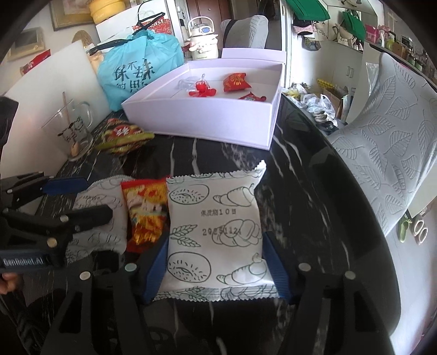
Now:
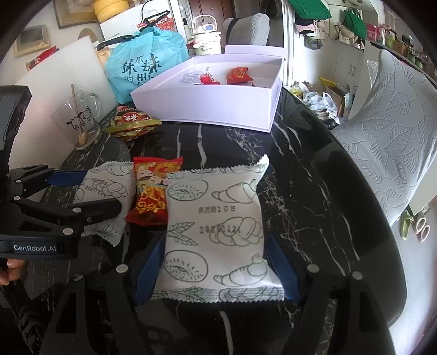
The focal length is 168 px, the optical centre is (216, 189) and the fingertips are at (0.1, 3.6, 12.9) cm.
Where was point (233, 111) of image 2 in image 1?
[230, 126]
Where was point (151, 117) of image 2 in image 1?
[143, 130]
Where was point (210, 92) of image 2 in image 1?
[205, 106]
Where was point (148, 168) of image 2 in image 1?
[138, 193]
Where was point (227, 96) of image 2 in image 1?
[224, 110]
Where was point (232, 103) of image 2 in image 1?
[229, 118]
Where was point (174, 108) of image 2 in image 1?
[168, 121]
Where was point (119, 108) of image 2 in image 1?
[110, 121]
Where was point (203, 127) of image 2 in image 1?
[198, 142]
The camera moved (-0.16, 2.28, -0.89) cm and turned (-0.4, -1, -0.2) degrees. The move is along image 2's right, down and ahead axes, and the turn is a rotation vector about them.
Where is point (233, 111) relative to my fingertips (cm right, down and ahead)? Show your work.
Match in image 1: (230, 126)
Lens distortion: too large to triangulate
Depth ≈ 19.0 cm
Right of the camera ≈ 2.0 cm
Down from the camera ≈ -9.5 cm
From the fingertips = (right, down, depth) - fingertips = (2.0, -9.5, 19.0) - (0.1, 3.6, 12.9) = (1.9, -13.1, 6.1) cm
Between the fingers? no
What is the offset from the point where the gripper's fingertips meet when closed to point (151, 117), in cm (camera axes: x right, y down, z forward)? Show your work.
Match in image 1: (143, 130)
Lens distortion: too large to triangulate
Depth ≈ 22.9 cm
Right of the camera ≈ -10.1 cm
Down from the camera ≈ -11.1 cm
From the fingertips = (right, down, depth) - fingertips = (-10.1, -11.1, 22.9) - (0.1, 3.6, 12.9) = (-10.2, -14.7, 10.0) cm
Between the fingers? no
